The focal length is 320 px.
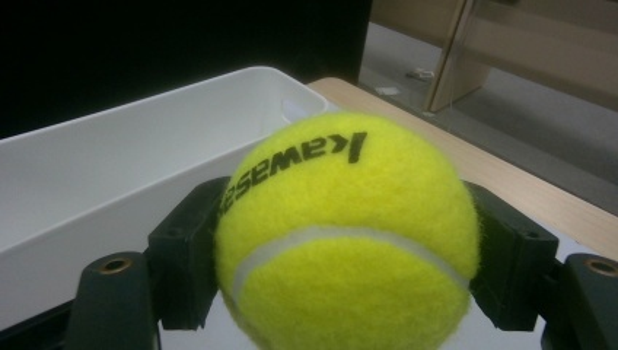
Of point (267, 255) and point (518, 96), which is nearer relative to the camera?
point (267, 255)

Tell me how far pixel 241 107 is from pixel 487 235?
26.2 cm

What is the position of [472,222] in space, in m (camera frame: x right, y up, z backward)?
(0.035, -0.010, -0.068)

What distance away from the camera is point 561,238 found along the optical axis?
279mm

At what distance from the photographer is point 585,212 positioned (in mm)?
329

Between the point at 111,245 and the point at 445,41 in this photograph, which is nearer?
the point at 111,245

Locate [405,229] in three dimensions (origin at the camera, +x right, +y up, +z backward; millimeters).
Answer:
(18, -10, -57)

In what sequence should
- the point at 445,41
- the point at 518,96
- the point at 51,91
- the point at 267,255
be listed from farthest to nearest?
1. the point at 518,96
2. the point at 445,41
3. the point at 51,91
4. the point at 267,255

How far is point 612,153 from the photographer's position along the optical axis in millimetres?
1490

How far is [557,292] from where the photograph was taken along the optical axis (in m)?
0.06

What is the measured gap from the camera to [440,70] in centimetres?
154.8

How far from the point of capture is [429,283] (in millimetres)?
59

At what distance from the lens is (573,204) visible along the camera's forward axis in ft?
1.10

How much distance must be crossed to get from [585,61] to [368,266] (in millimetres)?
1622

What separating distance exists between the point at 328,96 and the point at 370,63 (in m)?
1.77

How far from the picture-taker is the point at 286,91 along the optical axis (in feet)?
0.94

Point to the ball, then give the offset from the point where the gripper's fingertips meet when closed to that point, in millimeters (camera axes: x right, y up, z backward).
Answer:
(343, 235), offset (-3, -4, 56)

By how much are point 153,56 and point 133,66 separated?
76 millimetres
